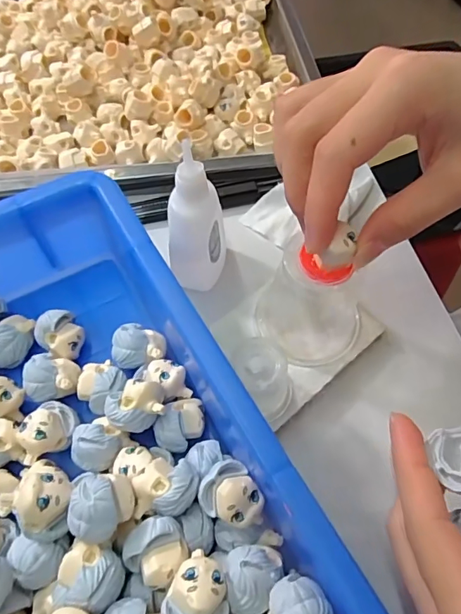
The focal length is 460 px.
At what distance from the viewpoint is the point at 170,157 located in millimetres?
325

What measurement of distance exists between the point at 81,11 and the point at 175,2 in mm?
81

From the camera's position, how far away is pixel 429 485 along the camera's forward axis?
159mm

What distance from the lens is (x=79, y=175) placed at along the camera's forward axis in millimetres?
249

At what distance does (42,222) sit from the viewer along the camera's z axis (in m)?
0.26

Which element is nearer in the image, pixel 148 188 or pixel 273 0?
pixel 148 188

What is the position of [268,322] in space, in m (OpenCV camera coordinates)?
(0.023, 0.010, 0.266)

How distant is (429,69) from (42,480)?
0.708 ft

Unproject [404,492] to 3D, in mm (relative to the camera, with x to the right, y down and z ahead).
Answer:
(62, 66, 161)

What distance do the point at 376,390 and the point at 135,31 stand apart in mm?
330

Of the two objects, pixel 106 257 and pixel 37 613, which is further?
pixel 106 257

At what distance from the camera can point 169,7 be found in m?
0.41

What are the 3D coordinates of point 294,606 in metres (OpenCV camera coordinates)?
(0.023, 0.105, 0.161)

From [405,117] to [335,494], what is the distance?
0.572ft

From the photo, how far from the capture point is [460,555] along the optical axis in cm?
14.7

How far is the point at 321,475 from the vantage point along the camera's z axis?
233mm

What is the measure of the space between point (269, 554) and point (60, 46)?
0.40m

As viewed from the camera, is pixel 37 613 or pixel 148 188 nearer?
pixel 37 613

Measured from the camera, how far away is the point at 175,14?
0.39m

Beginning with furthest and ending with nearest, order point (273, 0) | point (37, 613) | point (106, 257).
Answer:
point (273, 0) > point (106, 257) > point (37, 613)

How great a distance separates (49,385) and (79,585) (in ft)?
0.31

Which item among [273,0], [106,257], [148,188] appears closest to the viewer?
[106,257]

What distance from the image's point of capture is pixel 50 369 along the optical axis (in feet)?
0.77
